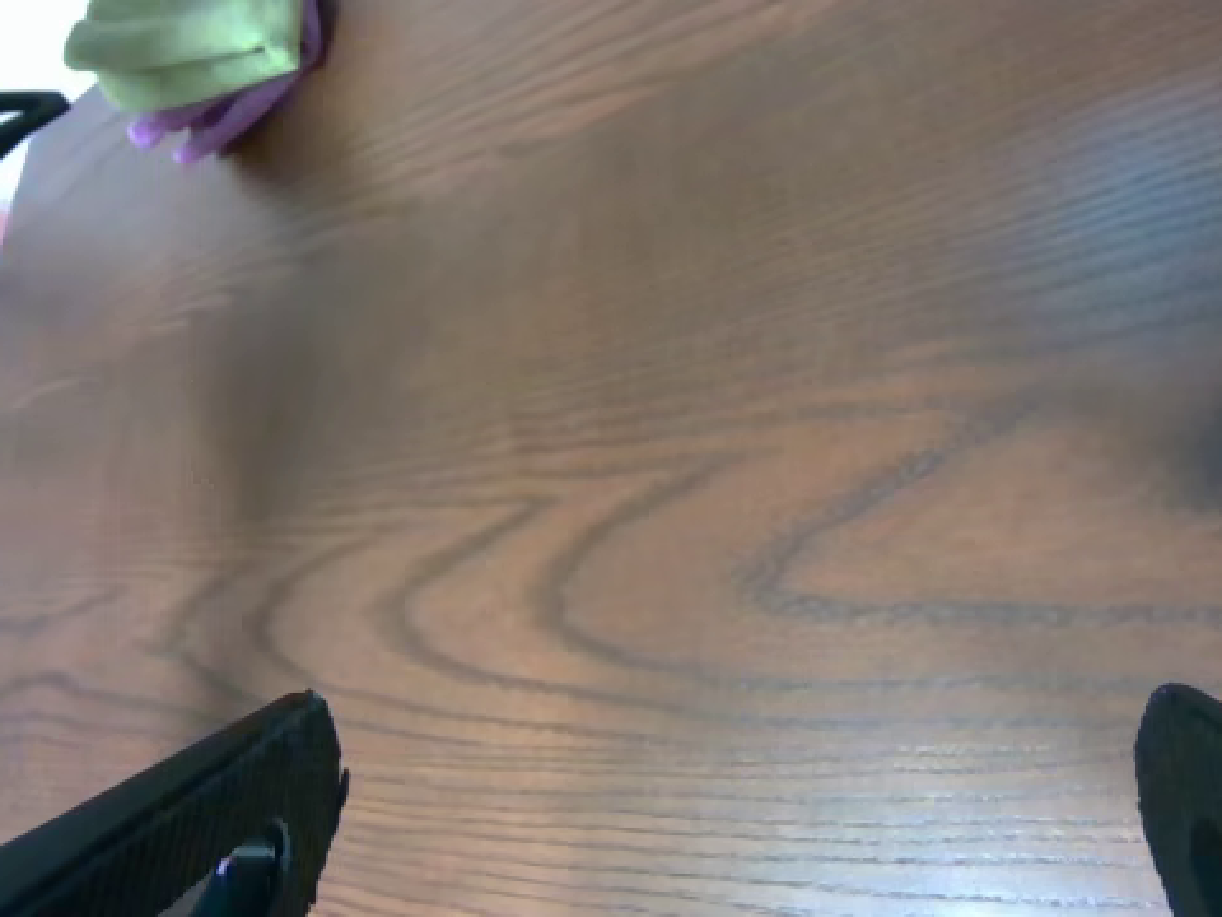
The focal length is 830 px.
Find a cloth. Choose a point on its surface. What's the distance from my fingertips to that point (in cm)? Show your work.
Where the fingertips would meet: pixel (721, 758), depth ~ 9.5 cm
Cloth: pixel (174, 52), depth ~ 52.1 cm
Forward = object depth - fingertip depth = 52.1 - 9.5 = 42.6 cm
Right of the fingertips ~ -35.0 cm
Down from the fingertips ~ -29.1 cm
Total distance = sqrt(forward**2 + right**2 + down**2) = sqrt(42.6**2 + (-35.0)**2 + (-29.1)**2) = 62.3 cm
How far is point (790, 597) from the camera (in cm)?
27.2
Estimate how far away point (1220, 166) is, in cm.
23.1
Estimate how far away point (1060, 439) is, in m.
0.237
